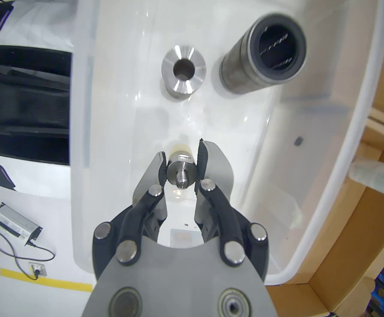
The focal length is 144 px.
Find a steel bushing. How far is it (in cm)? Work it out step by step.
Pixel: (183, 73)
Endpoints: (165, 54), (198, 87)
Size in the image = √((198 - 165)² + (87 - 54)²) = 47 px
Physical size ≈ 3.8 cm
Distance from the camera = focal length · physical size / size in the image = 144 · 3.8 / 47 = 11.6 cm
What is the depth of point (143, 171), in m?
0.19
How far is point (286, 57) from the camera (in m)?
0.11
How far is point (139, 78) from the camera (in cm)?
16.3
